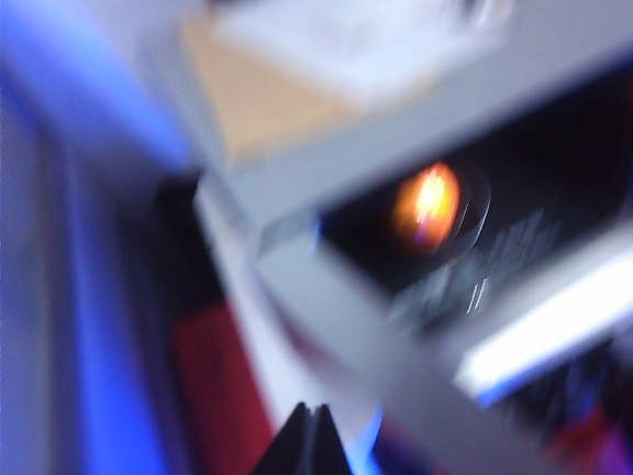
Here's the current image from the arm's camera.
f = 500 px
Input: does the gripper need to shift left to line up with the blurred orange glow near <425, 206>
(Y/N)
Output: N.
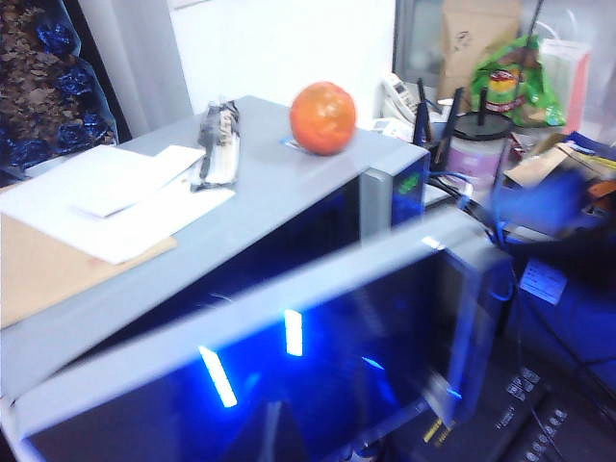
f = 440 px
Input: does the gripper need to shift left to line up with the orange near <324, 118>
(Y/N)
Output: N.
